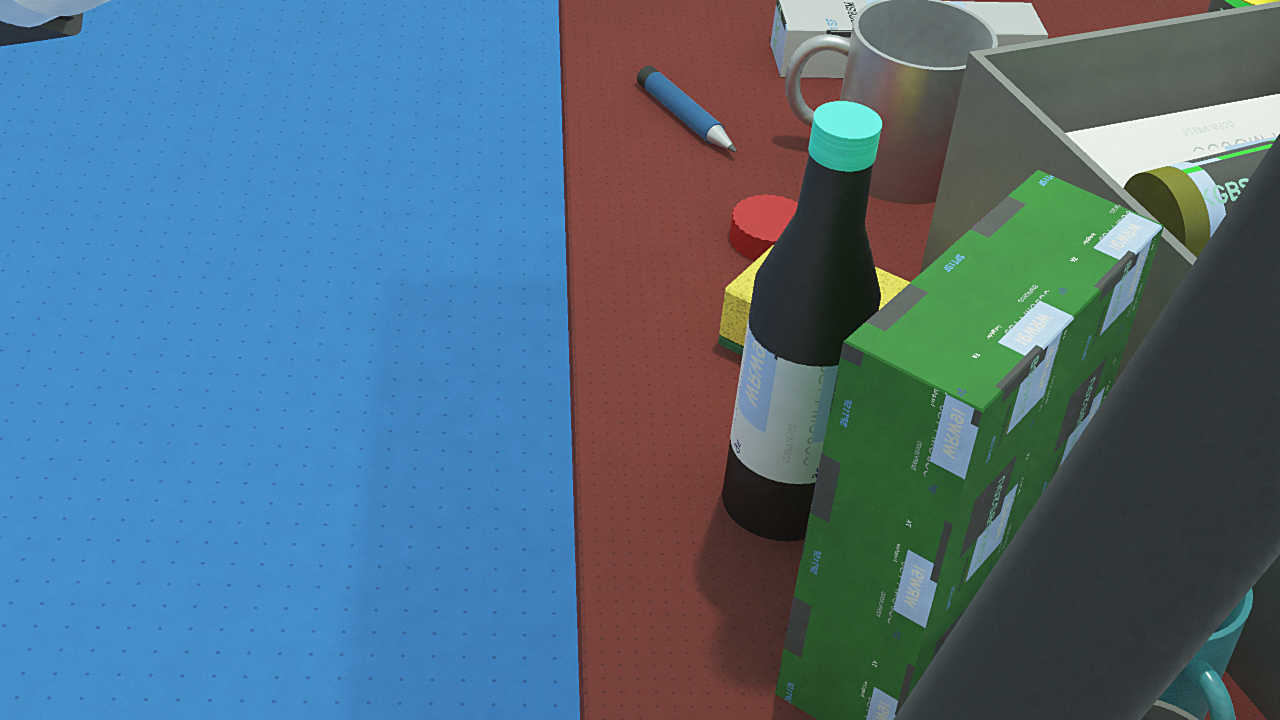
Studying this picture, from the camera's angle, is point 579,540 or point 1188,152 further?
point 1188,152

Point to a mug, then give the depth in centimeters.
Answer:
(902, 86), 113.0 centimeters

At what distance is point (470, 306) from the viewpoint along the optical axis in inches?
98.32

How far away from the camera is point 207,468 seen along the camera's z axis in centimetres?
221.8

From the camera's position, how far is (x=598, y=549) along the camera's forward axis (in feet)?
3.033

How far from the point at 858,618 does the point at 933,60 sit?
1.703 feet

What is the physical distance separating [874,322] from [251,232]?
77.09 inches

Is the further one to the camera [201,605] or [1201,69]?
[201,605]

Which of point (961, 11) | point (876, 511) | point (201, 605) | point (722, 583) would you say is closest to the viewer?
point (876, 511)

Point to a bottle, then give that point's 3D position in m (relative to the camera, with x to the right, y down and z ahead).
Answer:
(803, 328), at (0.075, -0.014, 0.853)

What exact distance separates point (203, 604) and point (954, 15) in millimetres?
1207

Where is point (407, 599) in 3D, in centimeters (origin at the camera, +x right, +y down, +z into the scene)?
(-26.0, 26.8, 208.4)

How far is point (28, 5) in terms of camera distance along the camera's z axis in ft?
2.144

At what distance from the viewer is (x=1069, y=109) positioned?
104.5 cm

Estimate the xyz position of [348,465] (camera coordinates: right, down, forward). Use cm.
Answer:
(-35.0, 12.7, 224.2)

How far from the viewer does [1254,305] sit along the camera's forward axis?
0.390m

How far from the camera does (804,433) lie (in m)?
0.893

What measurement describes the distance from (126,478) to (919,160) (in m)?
1.321

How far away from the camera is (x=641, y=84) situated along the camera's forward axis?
4.121 ft
